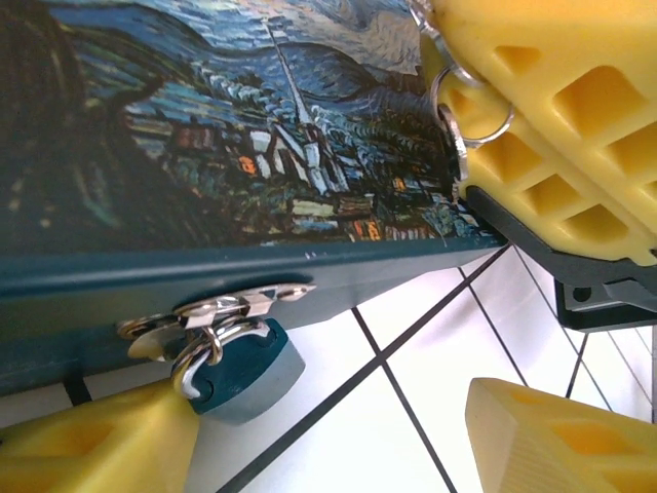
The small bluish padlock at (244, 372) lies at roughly 74 mm from the camera.
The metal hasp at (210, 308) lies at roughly 57 mm from the camera.
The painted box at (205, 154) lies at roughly 51 mm from the camera.
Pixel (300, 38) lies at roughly 75 mm from the camera.
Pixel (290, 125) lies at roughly 63 mm from the camera.
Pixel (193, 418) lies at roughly 92 mm from the camera.
